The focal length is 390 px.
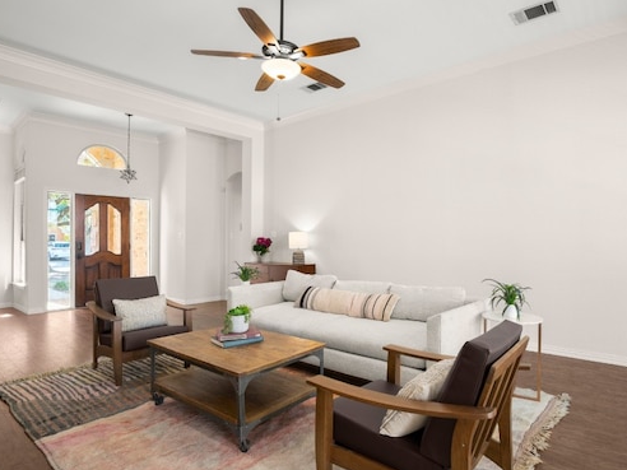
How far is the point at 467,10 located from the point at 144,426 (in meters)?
4.21

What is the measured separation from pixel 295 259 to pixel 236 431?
13.7 ft

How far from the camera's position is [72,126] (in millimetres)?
7400

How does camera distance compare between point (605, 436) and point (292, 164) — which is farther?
point (292, 164)

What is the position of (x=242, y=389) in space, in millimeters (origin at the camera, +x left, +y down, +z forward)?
(406, 907, 2331)

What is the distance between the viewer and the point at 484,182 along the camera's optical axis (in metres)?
4.38

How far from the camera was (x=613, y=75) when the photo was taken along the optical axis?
3.54 metres

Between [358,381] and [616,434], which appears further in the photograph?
[358,381]

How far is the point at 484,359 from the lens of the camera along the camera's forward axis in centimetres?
139

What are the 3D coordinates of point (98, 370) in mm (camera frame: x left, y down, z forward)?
(1988, 1266, 3844)

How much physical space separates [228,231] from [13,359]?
4482mm

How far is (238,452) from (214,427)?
0.38 m

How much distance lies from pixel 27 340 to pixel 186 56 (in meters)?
3.97

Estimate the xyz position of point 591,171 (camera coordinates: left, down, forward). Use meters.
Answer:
(-2.81, -0.64, 3.66)

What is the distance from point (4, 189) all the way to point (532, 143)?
879 cm

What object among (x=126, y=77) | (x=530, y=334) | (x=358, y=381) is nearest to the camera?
(x=358, y=381)

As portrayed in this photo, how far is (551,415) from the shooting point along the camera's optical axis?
8.36 feet

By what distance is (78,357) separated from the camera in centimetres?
433

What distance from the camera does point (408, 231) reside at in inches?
200

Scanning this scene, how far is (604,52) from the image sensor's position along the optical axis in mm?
3588

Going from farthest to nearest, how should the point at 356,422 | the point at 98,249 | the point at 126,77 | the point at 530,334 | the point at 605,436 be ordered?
1. the point at 98,249
2. the point at 126,77
3. the point at 530,334
4. the point at 605,436
5. the point at 356,422

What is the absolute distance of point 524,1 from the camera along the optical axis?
3.25 metres

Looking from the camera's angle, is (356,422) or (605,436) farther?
(605,436)
